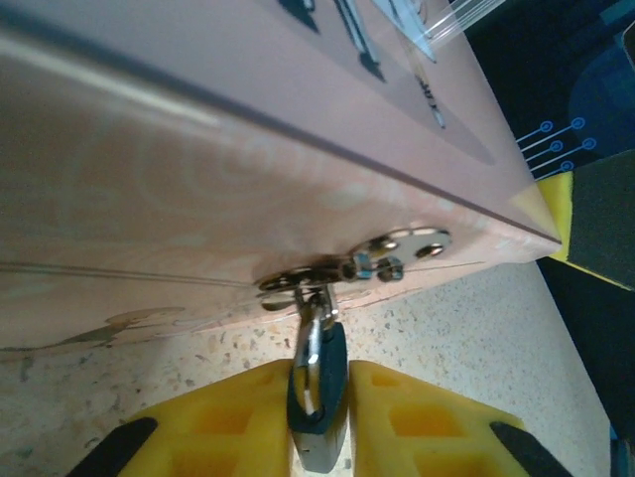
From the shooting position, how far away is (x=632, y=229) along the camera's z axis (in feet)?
0.462

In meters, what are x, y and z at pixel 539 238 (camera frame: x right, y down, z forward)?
(0.060, 0.000, 0.103)

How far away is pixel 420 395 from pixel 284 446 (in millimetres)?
26

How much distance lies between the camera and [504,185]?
0.302 ft

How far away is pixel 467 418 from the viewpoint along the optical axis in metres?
0.064

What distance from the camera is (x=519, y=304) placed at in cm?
40.5

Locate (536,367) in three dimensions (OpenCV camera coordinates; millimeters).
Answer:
(206, 122, 361)

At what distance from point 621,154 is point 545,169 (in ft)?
1.834

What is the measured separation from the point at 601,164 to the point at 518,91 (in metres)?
0.603

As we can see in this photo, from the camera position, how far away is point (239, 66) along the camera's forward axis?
0.097 feet

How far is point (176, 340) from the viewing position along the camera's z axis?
107mm

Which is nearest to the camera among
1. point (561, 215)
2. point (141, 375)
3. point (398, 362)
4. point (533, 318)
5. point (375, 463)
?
point (375, 463)

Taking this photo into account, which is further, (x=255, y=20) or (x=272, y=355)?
(x=272, y=355)

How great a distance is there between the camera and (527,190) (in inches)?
4.74

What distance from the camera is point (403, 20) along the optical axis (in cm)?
8.1

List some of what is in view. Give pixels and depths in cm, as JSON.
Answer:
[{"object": "padlock", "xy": [319, 402], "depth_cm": 7.0}]

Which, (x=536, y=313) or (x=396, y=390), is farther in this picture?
(x=536, y=313)

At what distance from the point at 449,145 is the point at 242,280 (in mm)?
42
